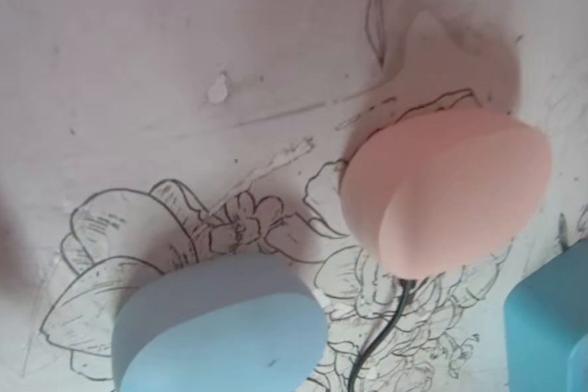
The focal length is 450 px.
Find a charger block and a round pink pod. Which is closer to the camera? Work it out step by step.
Charger block: pixel (582, 310), depth ≈ 17.8 cm
Round pink pod: pixel (444, 185), depth ≈ 11.7 cm
Depths: 11.7 < 17.8
Closer to the camera: round pink pod
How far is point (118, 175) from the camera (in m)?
0.110
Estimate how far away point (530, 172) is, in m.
0.126
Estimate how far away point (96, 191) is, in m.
0.110
